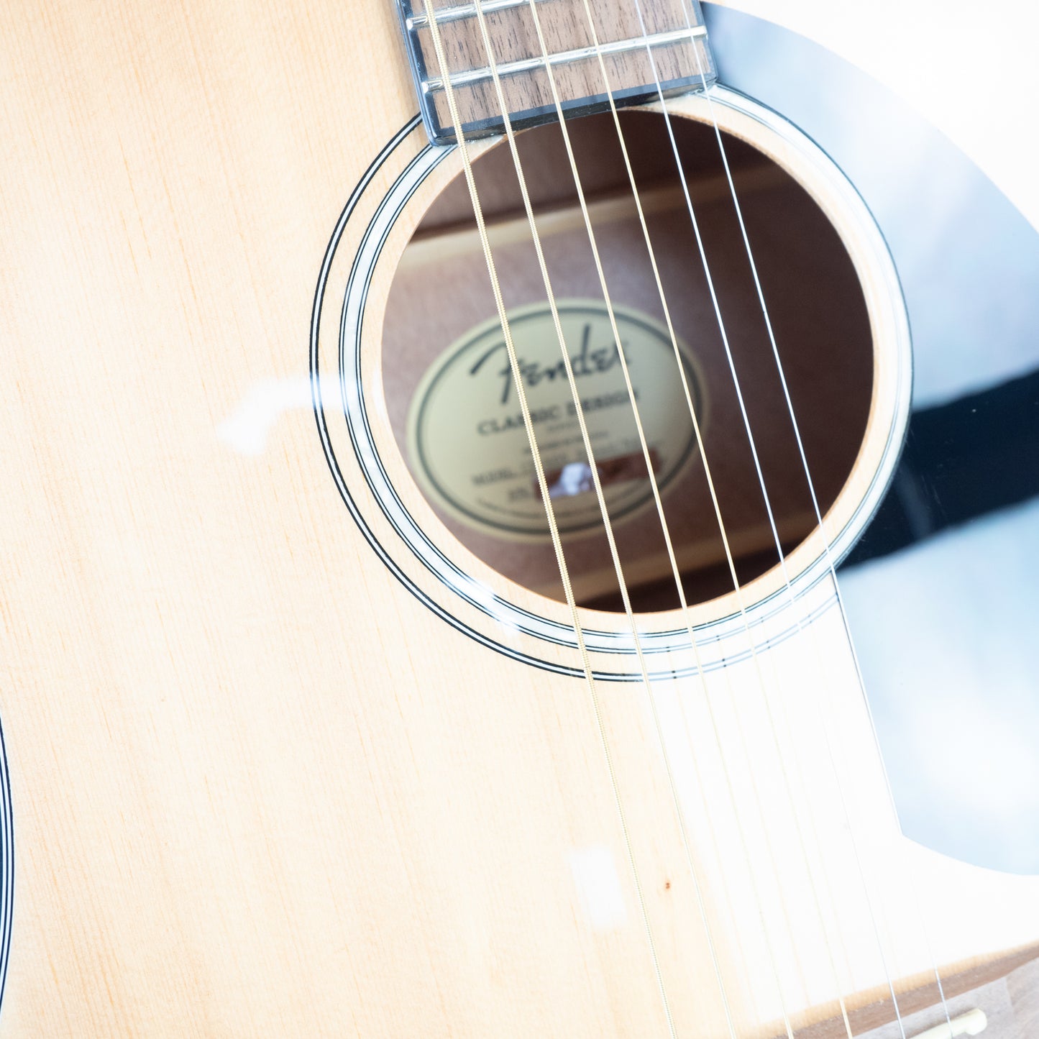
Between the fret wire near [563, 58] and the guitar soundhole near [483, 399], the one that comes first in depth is the fret wire.
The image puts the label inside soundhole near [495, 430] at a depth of 31.5 cm.
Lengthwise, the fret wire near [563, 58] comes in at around 4.8 cm.
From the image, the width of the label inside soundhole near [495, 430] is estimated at 6.8 cm.
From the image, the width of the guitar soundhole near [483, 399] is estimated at 11.0 cm.
